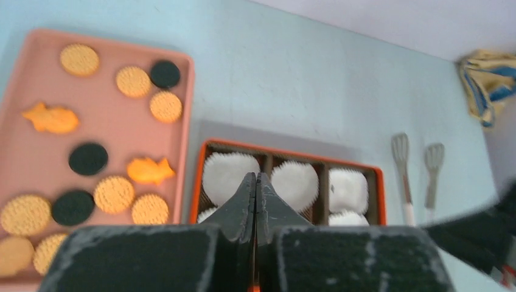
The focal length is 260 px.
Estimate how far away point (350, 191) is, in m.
0.502
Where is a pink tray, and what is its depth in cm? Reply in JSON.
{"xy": [118, 124], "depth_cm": 38.2}
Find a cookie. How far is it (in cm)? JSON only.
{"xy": [25, 212], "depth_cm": 31.3}
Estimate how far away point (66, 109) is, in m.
0.355
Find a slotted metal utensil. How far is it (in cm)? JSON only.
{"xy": [434, 151], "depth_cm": 60.2}
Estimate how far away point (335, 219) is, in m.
0.469
